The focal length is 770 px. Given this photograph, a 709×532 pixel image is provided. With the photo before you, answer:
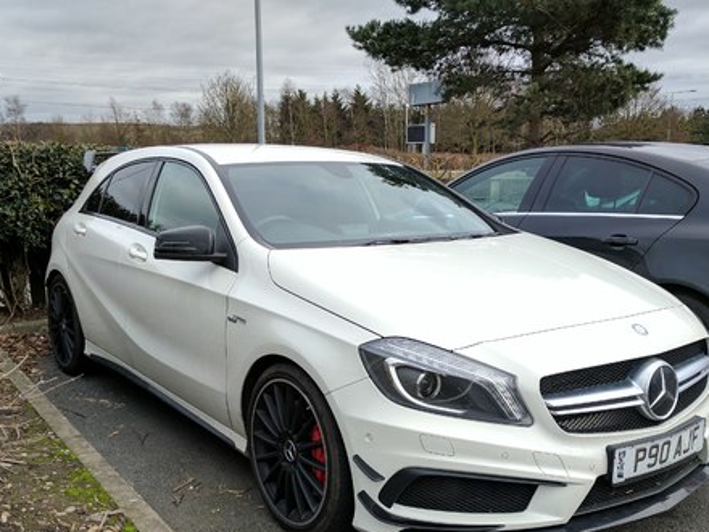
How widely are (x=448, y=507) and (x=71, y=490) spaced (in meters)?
1.78

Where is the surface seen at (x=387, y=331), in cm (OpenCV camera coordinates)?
(11, 22, 263)

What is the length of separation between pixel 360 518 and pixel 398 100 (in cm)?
3280

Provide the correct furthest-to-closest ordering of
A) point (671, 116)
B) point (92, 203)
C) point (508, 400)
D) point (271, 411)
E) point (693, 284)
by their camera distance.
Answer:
point (671, 116), point (92, 203), point (693, 284), point (271, 411), point (508, 400)

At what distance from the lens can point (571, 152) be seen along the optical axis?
5171mm

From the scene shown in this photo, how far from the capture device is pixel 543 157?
5.32m

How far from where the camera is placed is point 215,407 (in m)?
3.51

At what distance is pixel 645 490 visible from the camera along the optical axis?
2.70 meters

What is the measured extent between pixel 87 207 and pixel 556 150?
316 cm

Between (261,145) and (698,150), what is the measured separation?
2.80 meters

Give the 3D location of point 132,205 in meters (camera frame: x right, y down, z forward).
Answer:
(-1.30, -0.35, 4.56)

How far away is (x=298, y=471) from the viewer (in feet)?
9.78

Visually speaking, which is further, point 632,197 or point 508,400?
point 632,197

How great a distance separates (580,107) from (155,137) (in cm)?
1688

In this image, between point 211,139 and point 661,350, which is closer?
point 661,350

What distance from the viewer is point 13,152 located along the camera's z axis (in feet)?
22.6

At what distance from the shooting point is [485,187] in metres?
5.78

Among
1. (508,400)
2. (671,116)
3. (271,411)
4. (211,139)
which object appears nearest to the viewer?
(508,400)

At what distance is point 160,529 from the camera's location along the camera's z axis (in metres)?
3.00

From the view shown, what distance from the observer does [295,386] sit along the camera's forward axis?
2.90 metres

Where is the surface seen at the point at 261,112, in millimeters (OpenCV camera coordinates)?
(-2299, -3814, 19298)

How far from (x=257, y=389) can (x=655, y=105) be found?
36.8m

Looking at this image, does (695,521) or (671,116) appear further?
(671,116)
